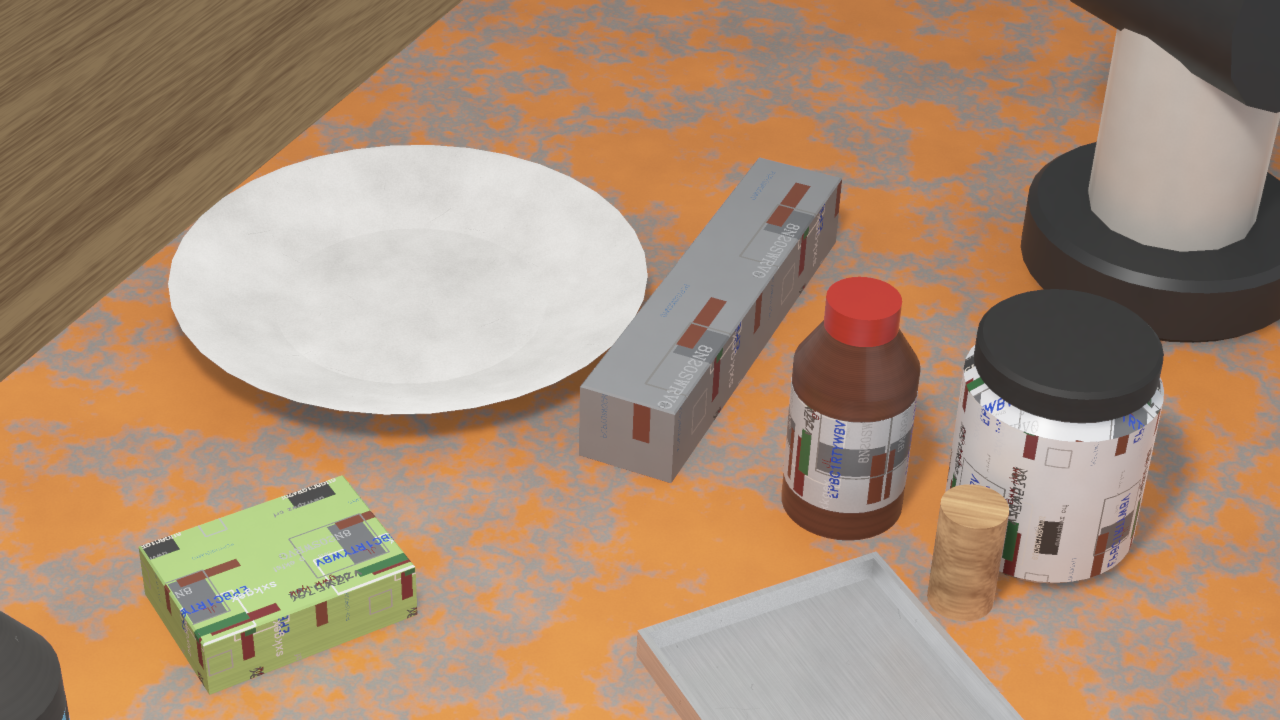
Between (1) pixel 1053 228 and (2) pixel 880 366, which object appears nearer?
(2) pixel 880 366

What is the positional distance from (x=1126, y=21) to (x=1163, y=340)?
5.98 inches

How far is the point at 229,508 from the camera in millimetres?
918

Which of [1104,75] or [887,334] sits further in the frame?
[1104,75]

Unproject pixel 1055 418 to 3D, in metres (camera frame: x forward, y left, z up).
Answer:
(0.844, -0.159, -0.022)

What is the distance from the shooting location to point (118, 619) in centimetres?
86.3

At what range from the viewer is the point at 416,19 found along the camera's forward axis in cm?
322.6

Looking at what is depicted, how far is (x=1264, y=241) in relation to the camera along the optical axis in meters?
1.04

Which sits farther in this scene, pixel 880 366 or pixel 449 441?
pixel 449 441

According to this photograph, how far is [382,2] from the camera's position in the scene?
3265 millimetres

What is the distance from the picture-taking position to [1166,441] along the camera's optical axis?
97.3cm

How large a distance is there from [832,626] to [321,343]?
284 mm

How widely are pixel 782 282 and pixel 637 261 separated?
0.227 feet

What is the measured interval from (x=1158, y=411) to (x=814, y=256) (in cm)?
24.2

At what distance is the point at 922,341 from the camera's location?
1.03 meters

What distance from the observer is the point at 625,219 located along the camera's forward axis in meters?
1.06

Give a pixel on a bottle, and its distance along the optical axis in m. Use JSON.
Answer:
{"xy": [851, 415], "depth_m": 0.875}

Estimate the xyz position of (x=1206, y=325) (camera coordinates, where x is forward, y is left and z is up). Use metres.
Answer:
(1.024, -0.263, 0.016)

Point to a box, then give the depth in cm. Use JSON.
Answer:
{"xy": [708, 321], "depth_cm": 96.9}
